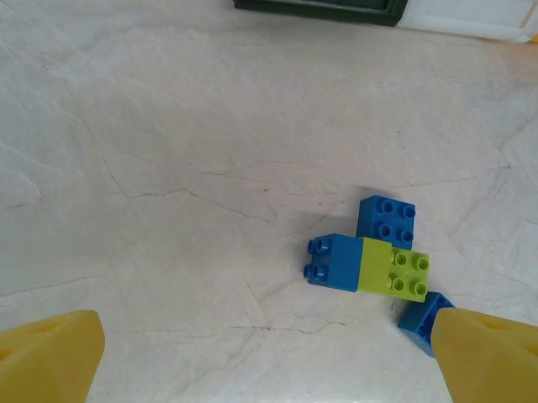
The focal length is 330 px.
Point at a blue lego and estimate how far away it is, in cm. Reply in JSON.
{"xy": [333, 268], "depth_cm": 19.0}
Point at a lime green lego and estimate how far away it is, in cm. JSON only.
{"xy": [392, 272], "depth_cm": 20.8}
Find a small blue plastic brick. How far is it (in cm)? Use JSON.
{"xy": [385, 218], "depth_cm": 21.7}
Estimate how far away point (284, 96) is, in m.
0.238
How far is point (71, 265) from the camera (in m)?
0.189
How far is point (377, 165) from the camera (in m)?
0.245
